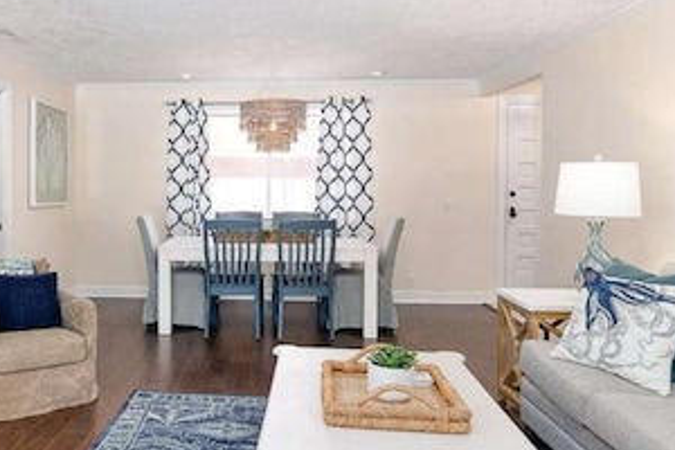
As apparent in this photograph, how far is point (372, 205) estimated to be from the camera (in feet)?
26.8

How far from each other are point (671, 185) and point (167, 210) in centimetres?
499

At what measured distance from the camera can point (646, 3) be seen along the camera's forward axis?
4.83 m

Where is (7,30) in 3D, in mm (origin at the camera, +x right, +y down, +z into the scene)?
(-2234, -1322, 5168)

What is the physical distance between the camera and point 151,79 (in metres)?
7.68

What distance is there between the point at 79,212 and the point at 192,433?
5.01 meters

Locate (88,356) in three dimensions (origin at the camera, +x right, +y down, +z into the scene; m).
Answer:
(-1.33, 0.70, 4.00)

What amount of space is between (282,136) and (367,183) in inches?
63.8

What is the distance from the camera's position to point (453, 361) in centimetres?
349

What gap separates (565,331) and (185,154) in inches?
208

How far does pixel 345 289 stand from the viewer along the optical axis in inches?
261

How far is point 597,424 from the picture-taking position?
2848mm

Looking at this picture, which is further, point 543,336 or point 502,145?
point 502,145

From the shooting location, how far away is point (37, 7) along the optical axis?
462 centimetres

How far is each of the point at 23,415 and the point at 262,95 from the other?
16.0 feet

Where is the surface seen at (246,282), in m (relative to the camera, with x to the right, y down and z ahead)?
(-0.75, 0.47, 6.29)

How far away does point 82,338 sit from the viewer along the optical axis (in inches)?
157

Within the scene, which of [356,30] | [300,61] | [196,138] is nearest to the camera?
[356,30]

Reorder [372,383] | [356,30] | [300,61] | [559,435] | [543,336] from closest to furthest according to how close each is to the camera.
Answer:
[372,383]
[559,435]
[543,336]
[356,30]
[300,61]

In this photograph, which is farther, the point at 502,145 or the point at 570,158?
the point at 502,145

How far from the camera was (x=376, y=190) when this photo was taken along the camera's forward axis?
8.19m

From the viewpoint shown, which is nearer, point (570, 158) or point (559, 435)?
point (559, 435)

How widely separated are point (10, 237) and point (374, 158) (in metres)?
3.71
